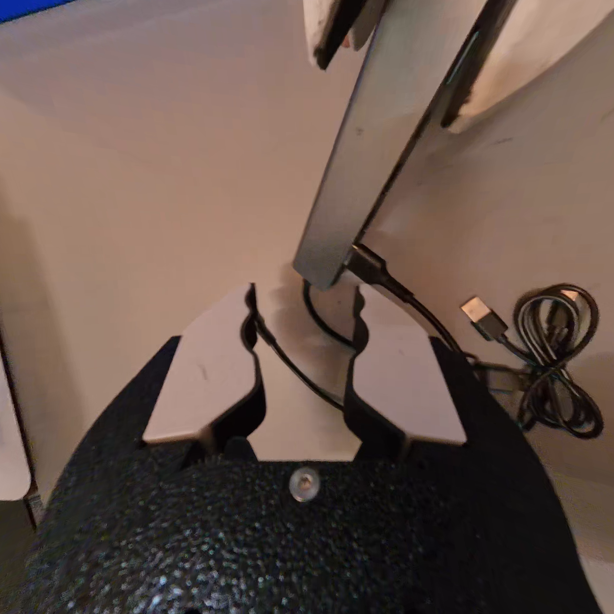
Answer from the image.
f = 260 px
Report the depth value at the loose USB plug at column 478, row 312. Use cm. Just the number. 16.7
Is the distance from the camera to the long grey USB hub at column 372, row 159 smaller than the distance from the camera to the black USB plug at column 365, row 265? Yes.
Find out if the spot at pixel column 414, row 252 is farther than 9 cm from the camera Yes.
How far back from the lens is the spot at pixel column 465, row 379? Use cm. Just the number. 7.5
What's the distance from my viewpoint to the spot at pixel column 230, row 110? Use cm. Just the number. 17.5
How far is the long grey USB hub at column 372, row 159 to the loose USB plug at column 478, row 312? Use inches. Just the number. 5.0
